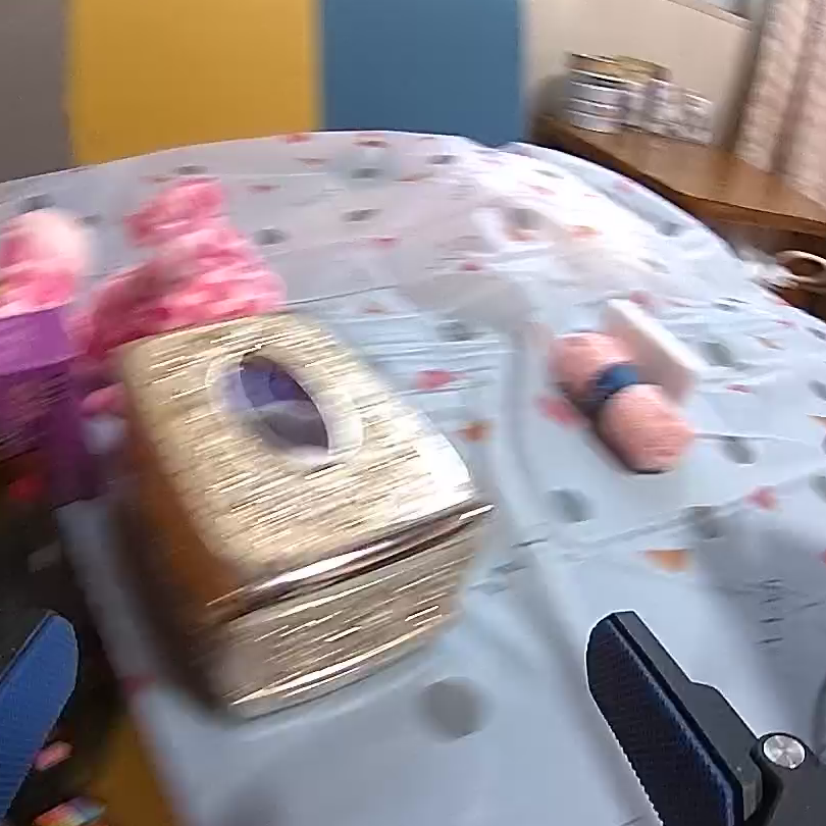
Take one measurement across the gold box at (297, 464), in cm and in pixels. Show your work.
Physical size ≈ 18.1 cm
Edge pixels: (250, 318), (366, 673)
Size in pixels = √((366 − 250)² + (673 − 318)²) = 373 px
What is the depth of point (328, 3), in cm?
82.5
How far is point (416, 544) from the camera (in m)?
0.227
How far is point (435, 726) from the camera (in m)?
0.263
